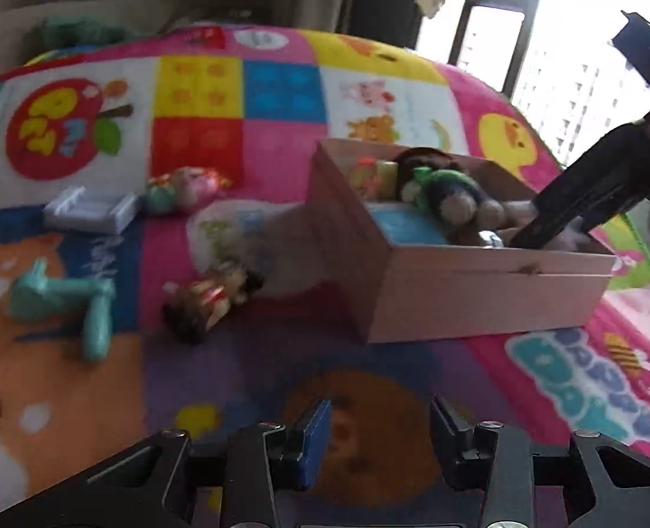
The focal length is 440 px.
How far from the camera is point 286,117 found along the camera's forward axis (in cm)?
47.8

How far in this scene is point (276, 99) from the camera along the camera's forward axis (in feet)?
1.583

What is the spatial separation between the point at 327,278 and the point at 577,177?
0.184 meters

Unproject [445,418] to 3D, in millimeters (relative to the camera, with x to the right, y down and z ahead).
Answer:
(34, 44, 116)

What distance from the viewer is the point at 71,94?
39.8cm

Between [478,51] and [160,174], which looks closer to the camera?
[160,174]

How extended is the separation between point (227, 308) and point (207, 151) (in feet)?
0.792

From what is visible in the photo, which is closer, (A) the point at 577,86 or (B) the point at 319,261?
(B) the point at 319,261

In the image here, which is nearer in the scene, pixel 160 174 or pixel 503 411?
pixel 503 411

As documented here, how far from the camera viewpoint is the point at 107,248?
308mm

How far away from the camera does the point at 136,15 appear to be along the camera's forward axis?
900mm

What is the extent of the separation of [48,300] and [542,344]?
333 millimetres

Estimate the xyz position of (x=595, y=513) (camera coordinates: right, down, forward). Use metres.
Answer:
(0.043, 0.040, 0.052)

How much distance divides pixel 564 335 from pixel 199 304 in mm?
266

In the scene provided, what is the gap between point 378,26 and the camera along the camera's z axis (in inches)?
40.61

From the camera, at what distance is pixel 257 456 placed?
0.083 m

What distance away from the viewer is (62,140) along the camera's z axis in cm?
38.0

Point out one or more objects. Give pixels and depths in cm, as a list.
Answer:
- pink plush (183, 188): 34.9 cm
- white ridged tray (89, 209): 34.0 cm
- teal toy (66, 299): 22.8 cm
- red figurine (207, 302): 23.7 cm
